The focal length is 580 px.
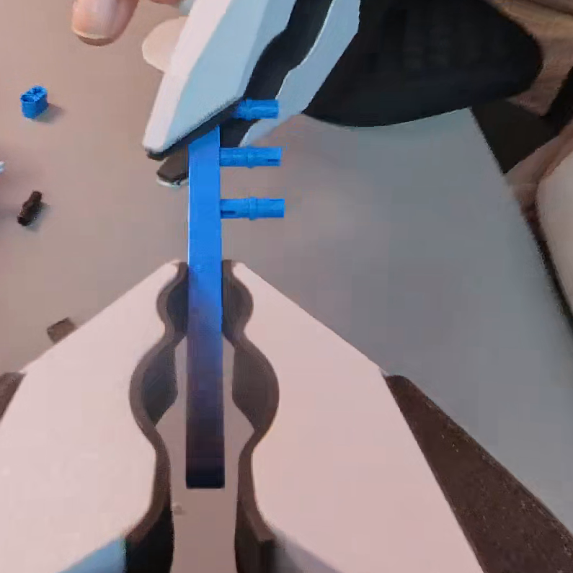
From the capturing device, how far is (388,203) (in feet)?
0.907

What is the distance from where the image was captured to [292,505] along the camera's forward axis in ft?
0.240

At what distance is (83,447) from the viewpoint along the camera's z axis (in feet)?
0.253

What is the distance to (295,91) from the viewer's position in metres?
0.184

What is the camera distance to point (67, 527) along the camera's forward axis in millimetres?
66

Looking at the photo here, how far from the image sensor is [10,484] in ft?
0.230

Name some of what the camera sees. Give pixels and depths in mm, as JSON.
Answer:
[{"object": "long blue beam", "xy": [205, 228], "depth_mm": 141}, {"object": "loose blue connector", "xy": [32, 103], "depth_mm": 252}, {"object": "small black pin", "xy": [29, 207], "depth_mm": 216}]
